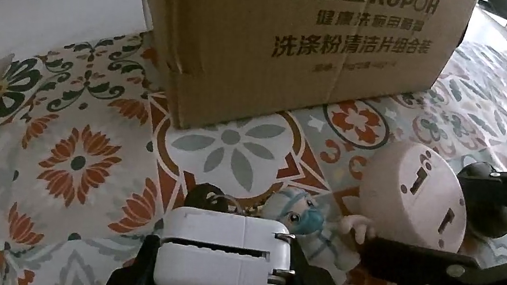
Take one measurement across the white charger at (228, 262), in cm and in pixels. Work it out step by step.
Actual size ≈ 4.2 cm
Edge pixels: (157, 251), (291, 272)
Size in the image = √((291 − 157)² + (272 − 251)²) = 136 px
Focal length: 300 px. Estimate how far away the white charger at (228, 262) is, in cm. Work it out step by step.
Distance = focal length × actual size ÷ size in the image = 300 × 4.2 ÷ 136 = 9.3 cm
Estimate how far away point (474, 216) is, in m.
0.136
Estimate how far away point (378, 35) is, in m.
0.148
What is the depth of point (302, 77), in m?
0.163
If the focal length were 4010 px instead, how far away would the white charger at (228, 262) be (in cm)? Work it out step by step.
Distance = focal length × actual size ÷ size in the image = 4010 × 4.2 ÷ 136 = 123.8 cm
